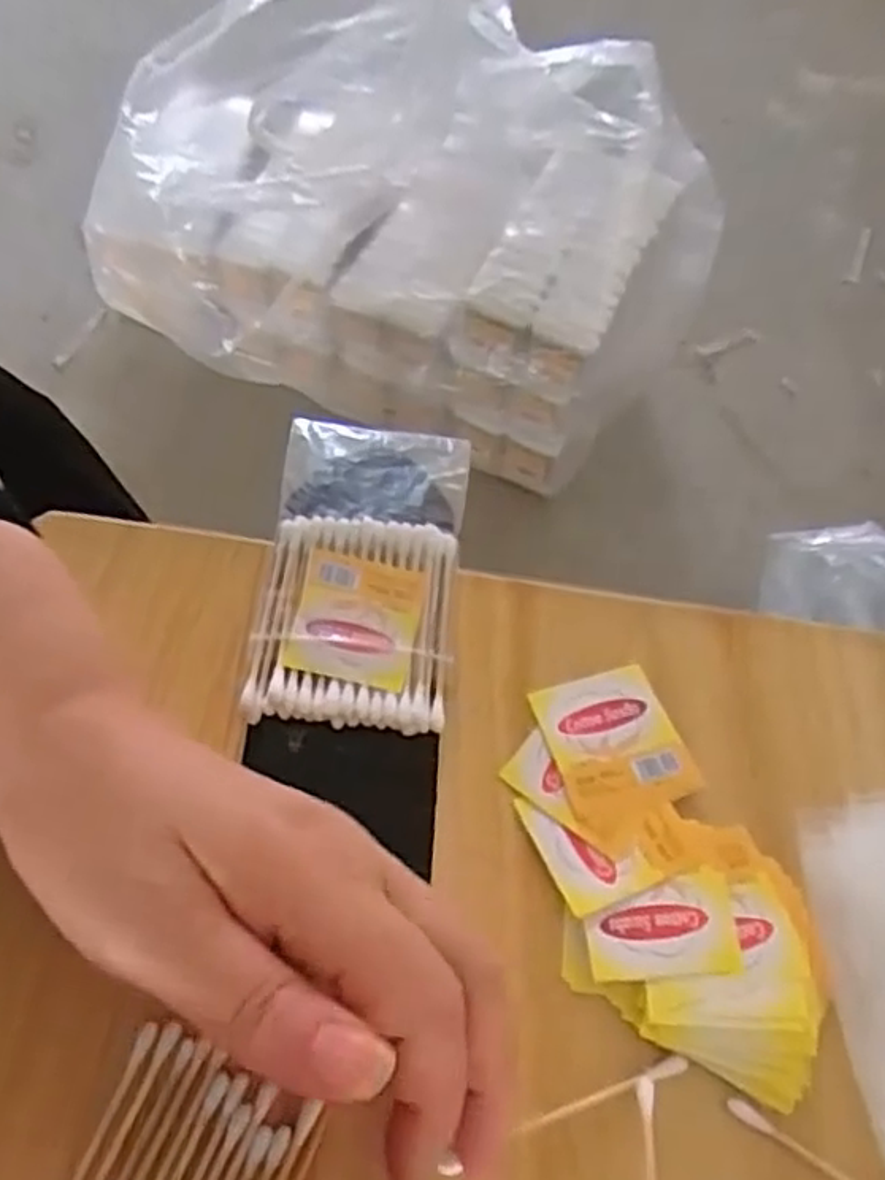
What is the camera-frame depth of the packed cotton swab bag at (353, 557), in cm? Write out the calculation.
Opposite edges: (379, 430), (337, 729)
Real span parallel to the image plane ≈ 10.2 cm
Span in pixels = √((379 - 337)² + (729 - 430)²) = 302 px
Focal length ≈ 950 px
Distance = focal length · real span / span in pixels = 950 · 10.2 / 302 = 32.1 cm
